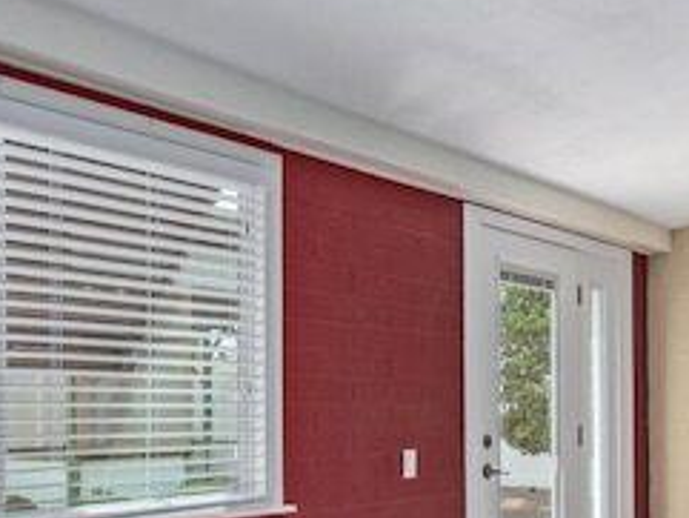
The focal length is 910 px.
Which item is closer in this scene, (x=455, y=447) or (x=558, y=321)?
(x=455, y=447)

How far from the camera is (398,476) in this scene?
3766mm

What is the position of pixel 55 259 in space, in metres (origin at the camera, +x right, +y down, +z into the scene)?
(-0.85, 0.01, 2.85)

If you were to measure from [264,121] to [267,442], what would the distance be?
44.3 inches

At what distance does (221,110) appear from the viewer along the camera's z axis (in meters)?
3.13

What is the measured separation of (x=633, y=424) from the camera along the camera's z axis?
5303 mm

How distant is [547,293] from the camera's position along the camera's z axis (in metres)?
4.82

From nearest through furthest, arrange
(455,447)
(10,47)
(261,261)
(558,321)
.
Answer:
(10,47), (261,261), (455,447), (558,321)

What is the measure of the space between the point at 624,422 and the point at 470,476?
1.56 meters

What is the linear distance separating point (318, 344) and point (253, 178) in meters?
0.67

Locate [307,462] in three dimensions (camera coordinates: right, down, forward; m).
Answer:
(-0.14, 0.78, 3.43)

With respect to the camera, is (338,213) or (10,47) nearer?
(10,47)

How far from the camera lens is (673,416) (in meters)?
5.37

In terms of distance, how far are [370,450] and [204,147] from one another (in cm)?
135

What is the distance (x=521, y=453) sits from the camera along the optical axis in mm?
4491

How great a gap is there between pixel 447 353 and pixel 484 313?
0.35m

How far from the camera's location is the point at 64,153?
293cm

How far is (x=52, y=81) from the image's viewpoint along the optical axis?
290cm

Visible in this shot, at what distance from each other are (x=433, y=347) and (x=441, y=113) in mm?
1030

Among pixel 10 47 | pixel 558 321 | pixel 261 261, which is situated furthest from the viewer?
pixel 558 321

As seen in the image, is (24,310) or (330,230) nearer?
(24,310)

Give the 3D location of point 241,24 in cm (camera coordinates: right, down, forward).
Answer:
(-30, -69, 291)

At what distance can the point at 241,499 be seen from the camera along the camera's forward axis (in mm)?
3208
